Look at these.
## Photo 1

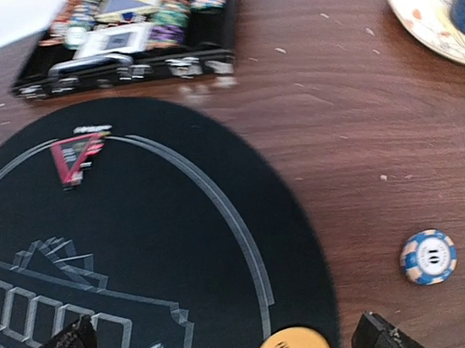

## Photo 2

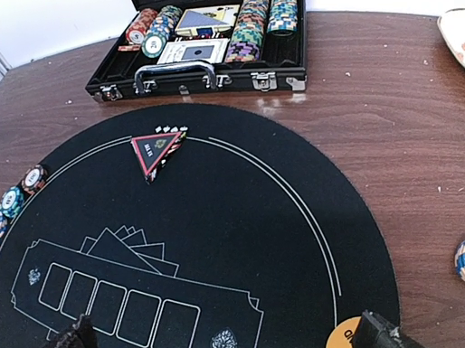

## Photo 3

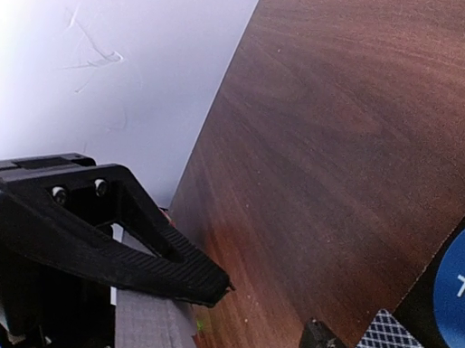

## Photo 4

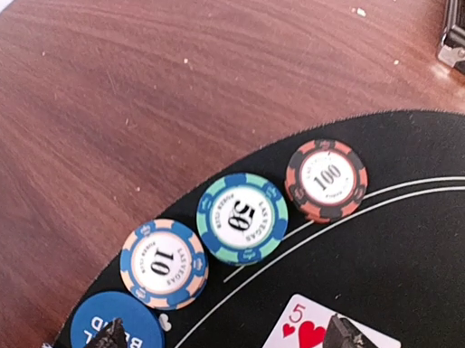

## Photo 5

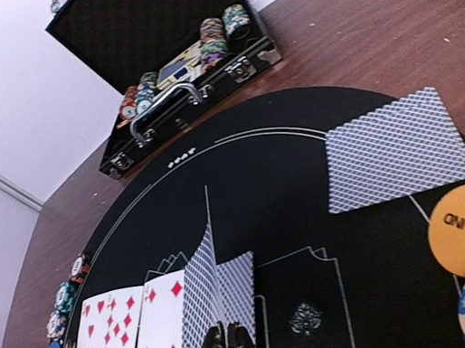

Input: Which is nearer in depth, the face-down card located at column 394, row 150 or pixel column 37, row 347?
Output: The face-down card located at column 394, row 150
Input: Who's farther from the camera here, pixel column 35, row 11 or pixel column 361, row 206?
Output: Pixel column 35, row 11
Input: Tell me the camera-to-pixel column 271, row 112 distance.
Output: About 277 mm
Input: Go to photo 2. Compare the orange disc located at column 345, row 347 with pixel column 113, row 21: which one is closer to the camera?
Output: The orange disc located at column 345, row 347
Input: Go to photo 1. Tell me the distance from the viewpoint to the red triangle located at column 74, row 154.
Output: About 277 mm
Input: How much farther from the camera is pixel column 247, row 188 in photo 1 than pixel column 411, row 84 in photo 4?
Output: 70 mm
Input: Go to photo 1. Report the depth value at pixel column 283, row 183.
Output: About 242 mm
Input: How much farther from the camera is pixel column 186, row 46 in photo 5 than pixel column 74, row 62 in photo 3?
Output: 124 mm
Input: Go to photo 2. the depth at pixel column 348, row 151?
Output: About 280 mm
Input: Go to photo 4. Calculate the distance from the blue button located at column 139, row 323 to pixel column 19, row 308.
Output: About 79 mm
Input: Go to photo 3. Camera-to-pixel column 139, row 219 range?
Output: About 115 mm
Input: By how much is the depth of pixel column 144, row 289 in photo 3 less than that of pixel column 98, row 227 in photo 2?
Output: 209 mm
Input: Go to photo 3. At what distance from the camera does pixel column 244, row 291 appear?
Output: About 200 mm
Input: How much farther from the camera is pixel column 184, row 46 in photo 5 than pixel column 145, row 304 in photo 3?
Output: 410 mm
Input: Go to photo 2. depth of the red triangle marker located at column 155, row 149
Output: About 317 mm
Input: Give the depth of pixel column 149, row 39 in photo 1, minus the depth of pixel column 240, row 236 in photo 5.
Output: 79 mm
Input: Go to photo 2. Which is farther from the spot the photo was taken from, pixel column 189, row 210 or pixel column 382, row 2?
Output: Pixel column 382, row 2
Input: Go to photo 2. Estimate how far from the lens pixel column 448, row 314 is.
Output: About 180 mm
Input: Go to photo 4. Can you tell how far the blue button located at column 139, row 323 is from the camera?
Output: About 125 mm
